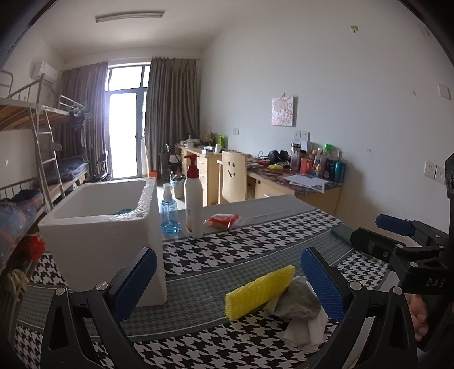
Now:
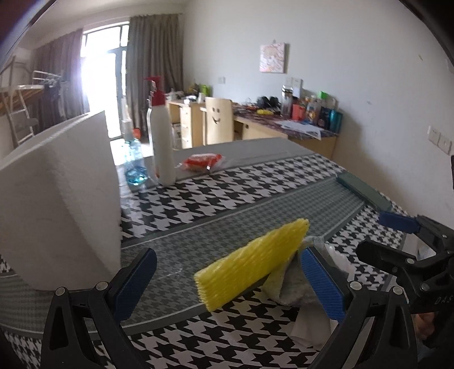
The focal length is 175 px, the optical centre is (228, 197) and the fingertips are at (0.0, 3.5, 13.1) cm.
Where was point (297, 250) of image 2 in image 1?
[288, 285]
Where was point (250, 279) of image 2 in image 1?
[257, 301]
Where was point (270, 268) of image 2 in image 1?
[269, 297]
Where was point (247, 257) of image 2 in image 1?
[255, 286]
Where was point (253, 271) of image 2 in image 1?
[259, 296]
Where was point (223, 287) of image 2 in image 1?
[241, 304]
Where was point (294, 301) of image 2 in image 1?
[284, 314]
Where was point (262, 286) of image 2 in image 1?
[265, 307]
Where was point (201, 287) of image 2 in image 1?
[229, 301]
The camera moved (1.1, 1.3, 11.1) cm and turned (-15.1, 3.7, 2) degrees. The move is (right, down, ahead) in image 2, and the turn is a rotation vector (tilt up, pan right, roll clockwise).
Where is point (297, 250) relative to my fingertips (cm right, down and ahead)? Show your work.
Match in image 1: (288, 285)
Lens distortion: too large to triangulate
Estimated depth ≈ 16.6 cm
Right of the camera ≈ 7.2 cm
Down from the camera ≈ 5.4 cm
From the fingertips = (right, down, depth) − fingertips = (7.2, 5.4, 16.6) − (0.0, 3.5, 13.1) = (7.2, 1.9, 3.5) cm
Between the fingers? no
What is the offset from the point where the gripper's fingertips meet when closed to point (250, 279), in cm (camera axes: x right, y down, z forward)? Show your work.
Match in image 1: (257, 301)
Lens distortion: too large to triangulate
Estimated depth ≈ 14.8 cm
Right of the camera ≈ 2.1 cm
Down from the camera ≈ 7.5 cm
From the fingertips = (right, down, depth) − fingertips = (2.1, 7.5, 14.8) − (0.0, 3.5, 13.1) = (2.1, 4.0, 1.7) cm
Between the fingers? no
